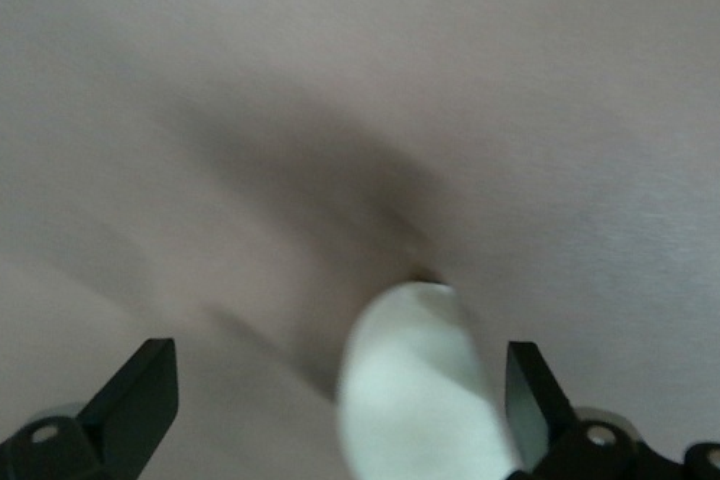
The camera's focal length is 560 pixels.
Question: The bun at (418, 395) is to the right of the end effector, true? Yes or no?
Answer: yes

